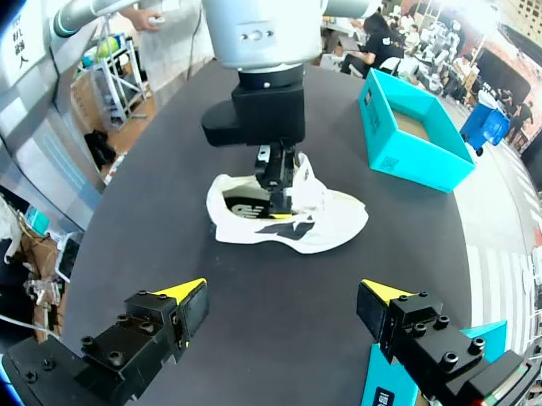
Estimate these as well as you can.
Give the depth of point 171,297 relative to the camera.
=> 8.0 cm
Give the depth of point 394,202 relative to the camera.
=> 44.6 cm
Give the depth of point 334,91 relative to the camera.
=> 68.1 cm
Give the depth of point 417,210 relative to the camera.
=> 44.0 cm
